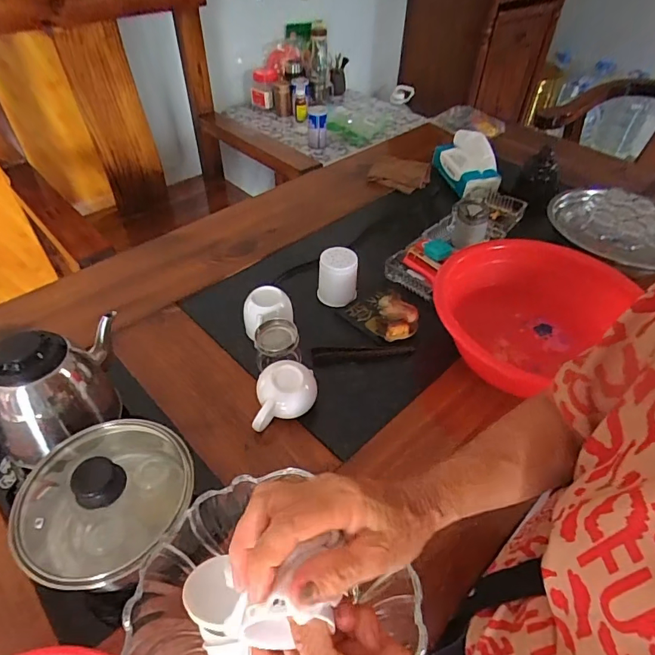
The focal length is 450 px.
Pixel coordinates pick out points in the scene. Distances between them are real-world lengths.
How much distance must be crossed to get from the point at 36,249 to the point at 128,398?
1055 mm

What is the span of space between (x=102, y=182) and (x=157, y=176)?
18.3 centimetres

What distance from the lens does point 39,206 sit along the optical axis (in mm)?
1036

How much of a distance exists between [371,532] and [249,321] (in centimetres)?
46.1

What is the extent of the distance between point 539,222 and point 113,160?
1.225 meters

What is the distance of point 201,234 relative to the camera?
0.878m

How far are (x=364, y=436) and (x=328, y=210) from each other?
1.844ft

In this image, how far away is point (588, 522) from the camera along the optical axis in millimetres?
261

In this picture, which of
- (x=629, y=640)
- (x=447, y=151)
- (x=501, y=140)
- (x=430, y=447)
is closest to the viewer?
(x=629, y=640)

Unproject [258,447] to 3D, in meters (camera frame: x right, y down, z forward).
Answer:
(-0.088, 0.152, 0.567)

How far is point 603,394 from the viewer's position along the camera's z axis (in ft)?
1.066

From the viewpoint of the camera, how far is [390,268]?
2.642 ft

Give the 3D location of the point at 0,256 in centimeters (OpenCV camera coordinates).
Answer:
(-101.9, -22.2, 139.0)

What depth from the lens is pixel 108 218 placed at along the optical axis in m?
1.341

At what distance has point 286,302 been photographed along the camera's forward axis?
2.185ft

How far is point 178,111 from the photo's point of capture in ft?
4.774

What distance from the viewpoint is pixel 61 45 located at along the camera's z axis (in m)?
1.130

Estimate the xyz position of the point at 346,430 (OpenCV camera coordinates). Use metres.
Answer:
(0.026, 0.136, 0.589)

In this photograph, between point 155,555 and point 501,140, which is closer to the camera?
point 155,555

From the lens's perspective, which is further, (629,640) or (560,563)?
(560,563)

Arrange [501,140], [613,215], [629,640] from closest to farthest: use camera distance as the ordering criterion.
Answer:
[629,640]
[613,215]
[501,140]
